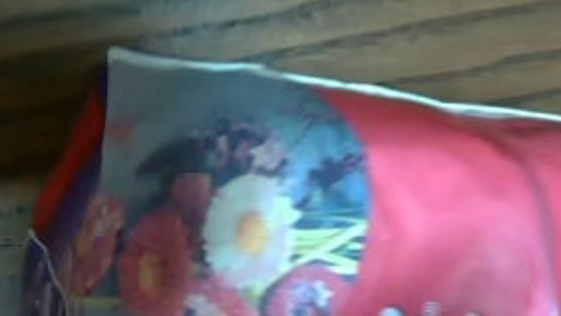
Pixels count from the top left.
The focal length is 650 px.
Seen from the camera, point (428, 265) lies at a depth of nine centimetres.
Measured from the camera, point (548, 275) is ten centimetres away.
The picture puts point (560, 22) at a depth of sixteen centimetres.
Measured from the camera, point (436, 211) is nine centimetres away.
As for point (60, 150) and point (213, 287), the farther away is point (60, 150).
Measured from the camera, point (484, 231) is nine centimetres away.
